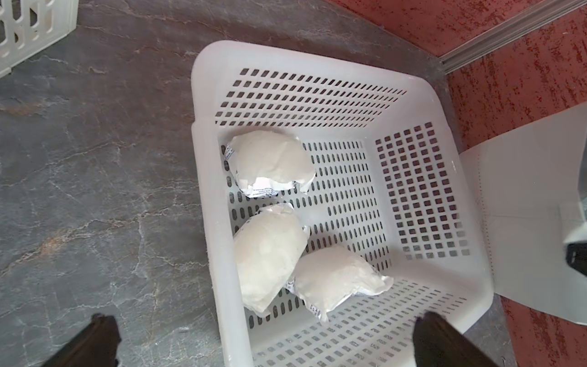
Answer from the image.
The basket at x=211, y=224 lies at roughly 18.8 centimeters from the camera.
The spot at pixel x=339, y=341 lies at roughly 29.8 centimeters from the camera.
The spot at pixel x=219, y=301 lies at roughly 18.3 centimeters from the camera.
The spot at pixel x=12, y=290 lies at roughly 19.7 centimeters from the camera.
